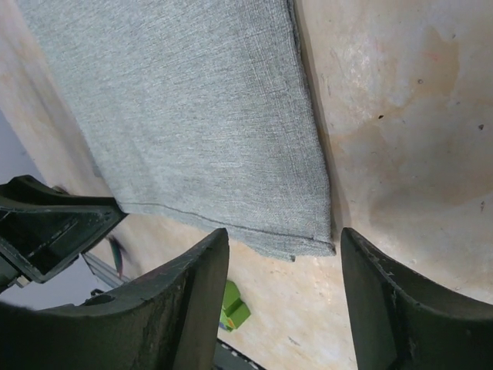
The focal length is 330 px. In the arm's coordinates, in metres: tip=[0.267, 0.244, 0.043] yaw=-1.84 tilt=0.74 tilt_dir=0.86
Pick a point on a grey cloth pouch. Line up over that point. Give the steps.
Grey cloth pouch: at (179, 72)
Going straight down, the gripper lands at: (318, 207)
Offset right in the image ≈ -0.098 m
Offset up in the image ≈ 0.050 m
Image right, in the arm's axes = (cos(yaw), sin(yaw)) = (cos(-1.84), sin(-1.84)) = (-0.266, -0.964)
Image up, in the arm's axes = (-sin(yaw), cos(yaw)) = (0.964, -0.266)
Move = offset right × image right + offset up × image up = -0.098 × (-0.266, -0.964) + 0.050 × (0.964, -0.266) = (0.074, 0.081) m
Target = tip + move = (0.267, 0.244) + (0.074, 0.081) = (0.341, 0.325) m
Distance to move = √(0.074² + 0.081²) = 0.110 m
Lined up to begin with (within 0.02 m)? 0.110 ≥ 0.02, so no
